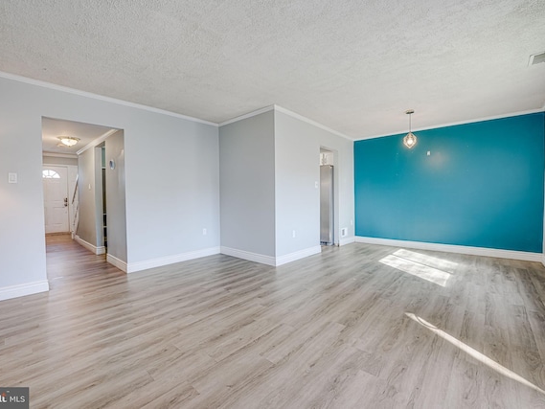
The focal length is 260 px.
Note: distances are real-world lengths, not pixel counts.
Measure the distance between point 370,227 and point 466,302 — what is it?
3.50m

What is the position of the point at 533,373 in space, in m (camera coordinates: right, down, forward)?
(1.69, 1.09, 1.68)

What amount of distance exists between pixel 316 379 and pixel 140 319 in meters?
1.73

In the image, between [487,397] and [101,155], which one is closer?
[487,397]

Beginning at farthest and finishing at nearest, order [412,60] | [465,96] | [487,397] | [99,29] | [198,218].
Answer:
[198,218], [465,96], [412,60], [99,29], [487,397]

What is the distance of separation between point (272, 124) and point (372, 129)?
2.63 meters

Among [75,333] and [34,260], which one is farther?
[34,260]

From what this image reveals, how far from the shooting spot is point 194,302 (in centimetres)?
280

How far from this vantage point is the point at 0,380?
5.18 feet

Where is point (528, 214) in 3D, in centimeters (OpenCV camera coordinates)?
(444, 17, 449)

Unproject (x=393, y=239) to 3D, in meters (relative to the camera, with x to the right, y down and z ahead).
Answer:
(2.78, 0.82, 5.93)

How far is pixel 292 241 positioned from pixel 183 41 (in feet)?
10.8

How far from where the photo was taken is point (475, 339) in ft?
6.83

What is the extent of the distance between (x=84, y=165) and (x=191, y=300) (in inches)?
206

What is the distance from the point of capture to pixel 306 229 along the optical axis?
483 cm

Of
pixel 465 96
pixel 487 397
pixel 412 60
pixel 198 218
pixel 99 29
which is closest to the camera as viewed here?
pixel 487 397

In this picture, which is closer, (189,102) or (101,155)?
(189,102)

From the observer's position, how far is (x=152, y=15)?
2.00m

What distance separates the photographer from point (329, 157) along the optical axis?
6.09 m

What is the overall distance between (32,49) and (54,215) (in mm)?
7356

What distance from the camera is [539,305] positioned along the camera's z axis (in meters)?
2.71

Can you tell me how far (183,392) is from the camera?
4.94 ft

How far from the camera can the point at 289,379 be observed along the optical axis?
1619 millimetres
